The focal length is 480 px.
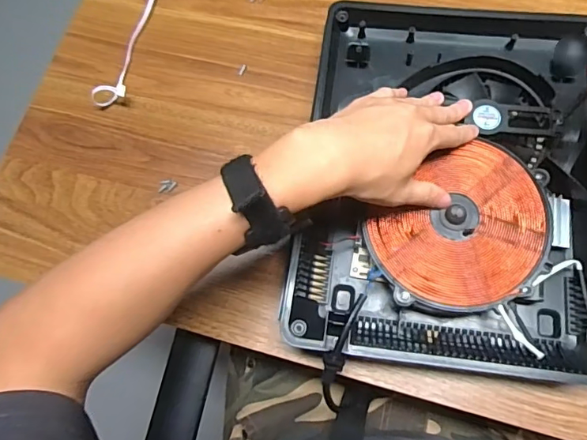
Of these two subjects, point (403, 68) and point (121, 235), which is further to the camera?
point (403, 68)

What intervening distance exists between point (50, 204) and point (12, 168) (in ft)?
0.20

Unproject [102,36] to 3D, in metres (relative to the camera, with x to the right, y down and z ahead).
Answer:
(-0.218, -0.210, 0.558)

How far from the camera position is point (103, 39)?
558 millimetres

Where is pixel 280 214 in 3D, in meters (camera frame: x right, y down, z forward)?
(-0.008, -0.004, 0.320)

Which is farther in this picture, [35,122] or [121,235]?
[35,122]

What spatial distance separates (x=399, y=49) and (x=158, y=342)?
40.1 cm

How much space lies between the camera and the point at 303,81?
524 mm

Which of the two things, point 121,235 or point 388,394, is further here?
point 388,394

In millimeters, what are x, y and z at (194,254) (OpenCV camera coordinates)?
(-62, 22, 313)

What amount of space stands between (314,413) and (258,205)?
1.140ft

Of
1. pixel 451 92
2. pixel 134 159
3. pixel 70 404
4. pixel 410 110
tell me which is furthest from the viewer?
pixel 134 159

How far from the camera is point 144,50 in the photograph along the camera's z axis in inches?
21.61

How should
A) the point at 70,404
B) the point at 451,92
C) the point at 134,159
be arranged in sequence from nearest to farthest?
1. the point at 70,404
2. the point at 451,92
3. the point at 134,159

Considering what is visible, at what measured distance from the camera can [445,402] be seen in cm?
42.4

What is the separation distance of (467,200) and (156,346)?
357mm

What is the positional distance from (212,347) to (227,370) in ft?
0.35

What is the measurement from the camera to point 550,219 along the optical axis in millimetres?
404

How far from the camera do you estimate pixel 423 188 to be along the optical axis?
39.1 centimetres

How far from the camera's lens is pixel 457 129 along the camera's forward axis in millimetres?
398

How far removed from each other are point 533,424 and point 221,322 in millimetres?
288

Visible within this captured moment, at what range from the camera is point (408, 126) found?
35.7cm

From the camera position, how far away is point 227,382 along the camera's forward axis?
0.64 meters
